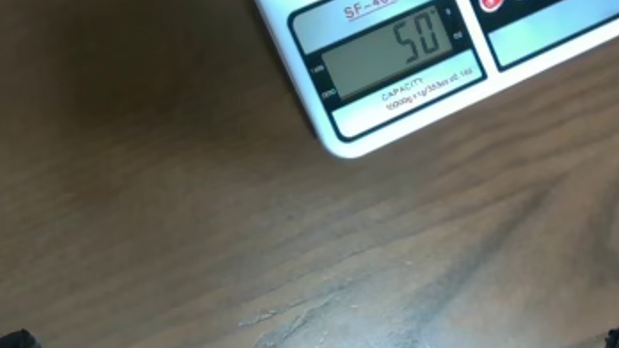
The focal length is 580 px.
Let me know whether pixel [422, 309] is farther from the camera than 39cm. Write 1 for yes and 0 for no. 0
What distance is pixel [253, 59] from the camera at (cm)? 24.3cm.
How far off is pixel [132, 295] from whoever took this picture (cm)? 23.3cm.
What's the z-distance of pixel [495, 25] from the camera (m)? 0.235m.
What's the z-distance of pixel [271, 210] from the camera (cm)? 24.0cm.
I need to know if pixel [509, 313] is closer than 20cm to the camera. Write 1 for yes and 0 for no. 0
